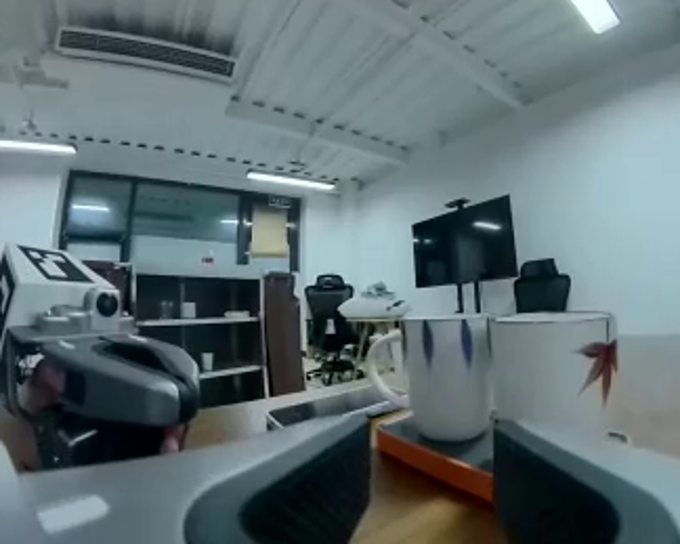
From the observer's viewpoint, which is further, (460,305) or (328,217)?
(328,217)

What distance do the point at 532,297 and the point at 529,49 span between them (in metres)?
2.232

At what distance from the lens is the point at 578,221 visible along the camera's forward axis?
2138 mm

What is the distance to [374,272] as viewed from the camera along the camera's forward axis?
4.782 metres

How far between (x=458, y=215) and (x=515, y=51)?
5.443ft

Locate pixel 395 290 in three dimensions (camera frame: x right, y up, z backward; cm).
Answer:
(75.3, -26.2, -430.7)

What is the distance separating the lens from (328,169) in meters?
4.903

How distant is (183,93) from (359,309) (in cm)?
251.5

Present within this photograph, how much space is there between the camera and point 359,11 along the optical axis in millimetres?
1844

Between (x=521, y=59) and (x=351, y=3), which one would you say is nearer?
(x=351, y=3)

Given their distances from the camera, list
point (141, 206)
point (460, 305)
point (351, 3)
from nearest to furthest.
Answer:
point (351, 3) < point (460, 305) < point (141, 206)

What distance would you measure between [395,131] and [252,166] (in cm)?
231.4

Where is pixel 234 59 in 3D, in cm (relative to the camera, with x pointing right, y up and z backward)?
(-96.6, 171.8, -239.8)

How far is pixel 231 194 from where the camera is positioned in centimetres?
504.7

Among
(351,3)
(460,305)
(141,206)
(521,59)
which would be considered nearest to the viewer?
(351,3)

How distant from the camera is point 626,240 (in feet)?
5.792

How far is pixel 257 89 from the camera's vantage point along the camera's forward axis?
3.107 metres

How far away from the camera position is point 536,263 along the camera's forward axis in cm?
230.7

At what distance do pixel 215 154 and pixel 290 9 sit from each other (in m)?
2.901

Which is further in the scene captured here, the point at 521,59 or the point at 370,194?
the point at 370,194

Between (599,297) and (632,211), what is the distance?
76.0cm

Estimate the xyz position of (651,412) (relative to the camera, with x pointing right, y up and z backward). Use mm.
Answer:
(292, -146, -195)

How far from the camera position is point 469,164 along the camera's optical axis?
3.260 meters
